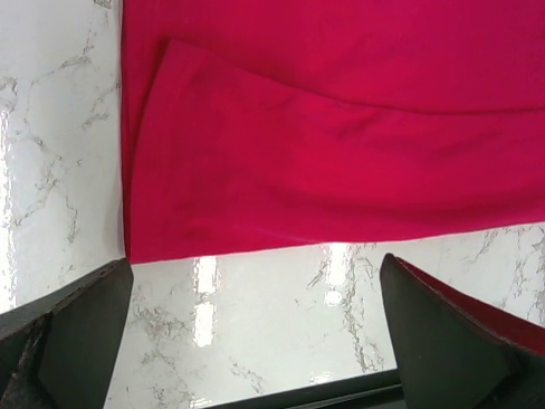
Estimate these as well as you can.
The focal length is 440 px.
### Which object, the point at (438, 234) or the point at (462, 300), has more distance to the camera? Answer in JSON.
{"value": "point at (438, 234)"}

### So how far is the point at (438, 234) from the point at (35, 305) in centimeters? Answer in JSON.
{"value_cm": 35.1}

### nearer the camera? the point at (38, 21) or the point at (378, 24)
Answer in JSON.
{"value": "point at (38, 21)"}

